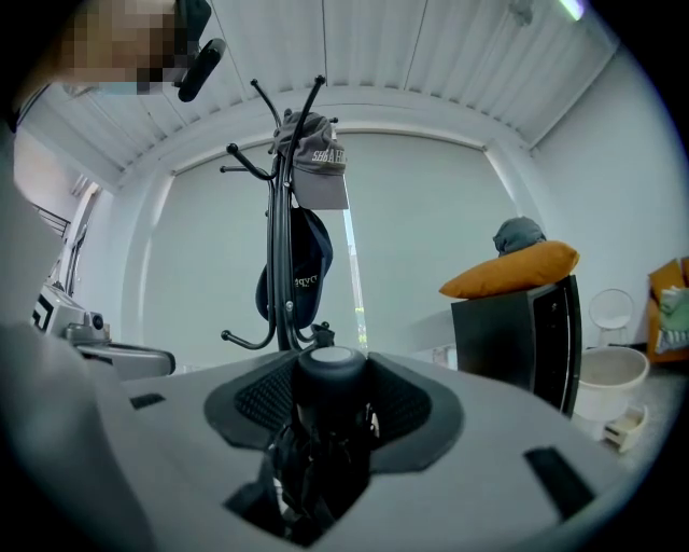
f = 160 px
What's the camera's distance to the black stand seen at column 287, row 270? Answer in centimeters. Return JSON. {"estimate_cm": 26.8}
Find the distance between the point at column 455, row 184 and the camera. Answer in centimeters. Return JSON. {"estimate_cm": 107.8}
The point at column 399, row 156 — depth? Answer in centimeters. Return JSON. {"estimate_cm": 111.9}
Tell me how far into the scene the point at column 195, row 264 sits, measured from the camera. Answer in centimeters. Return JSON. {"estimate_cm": 91.8}
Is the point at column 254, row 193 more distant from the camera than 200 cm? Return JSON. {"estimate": false}
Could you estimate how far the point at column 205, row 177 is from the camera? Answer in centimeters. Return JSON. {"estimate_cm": 108.2}
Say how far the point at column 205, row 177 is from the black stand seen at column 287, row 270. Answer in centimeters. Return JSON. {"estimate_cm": 162.2}
